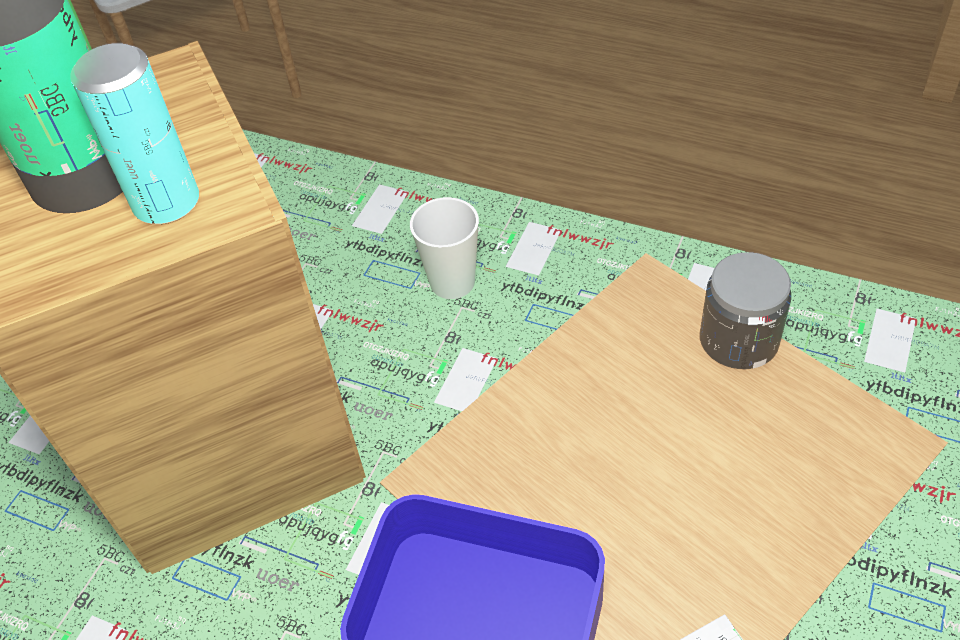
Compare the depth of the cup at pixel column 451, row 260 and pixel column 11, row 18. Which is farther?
the cup at pixel column 451, row 260
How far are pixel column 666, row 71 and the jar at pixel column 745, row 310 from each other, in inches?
75.5 in
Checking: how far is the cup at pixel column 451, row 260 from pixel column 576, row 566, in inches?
14.7 in
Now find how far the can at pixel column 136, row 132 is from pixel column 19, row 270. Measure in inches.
5.9 in
